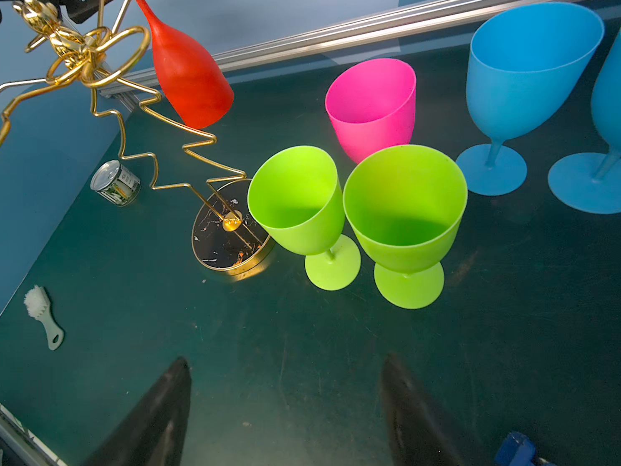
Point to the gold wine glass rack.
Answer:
[229,239]

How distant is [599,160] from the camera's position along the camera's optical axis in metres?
0.343

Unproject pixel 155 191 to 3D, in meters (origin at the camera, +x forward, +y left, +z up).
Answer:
(0.566, 0.333, 0.083)

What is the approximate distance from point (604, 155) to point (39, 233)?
102.9cm

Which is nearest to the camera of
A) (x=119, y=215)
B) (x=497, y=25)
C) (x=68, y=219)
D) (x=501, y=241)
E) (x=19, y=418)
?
(x=497, y=25)

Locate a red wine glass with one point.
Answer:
(188, 78)

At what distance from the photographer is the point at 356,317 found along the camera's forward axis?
34.8cm

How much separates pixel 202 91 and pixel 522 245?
40.4 cm

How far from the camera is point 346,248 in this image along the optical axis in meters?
0.385

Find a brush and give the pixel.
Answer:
(44, 313)

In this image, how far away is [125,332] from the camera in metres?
0.436

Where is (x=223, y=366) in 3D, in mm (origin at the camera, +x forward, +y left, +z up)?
(369, 114, -160)

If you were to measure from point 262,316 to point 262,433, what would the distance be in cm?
11.7

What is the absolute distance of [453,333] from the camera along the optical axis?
31.6 centimetres

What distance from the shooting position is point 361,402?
0.313 m

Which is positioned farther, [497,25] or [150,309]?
[150,309]

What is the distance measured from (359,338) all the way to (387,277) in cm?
7.3

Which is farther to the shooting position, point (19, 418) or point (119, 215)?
point (119, 215)

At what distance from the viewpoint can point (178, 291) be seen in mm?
439

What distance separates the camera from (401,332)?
0.330m
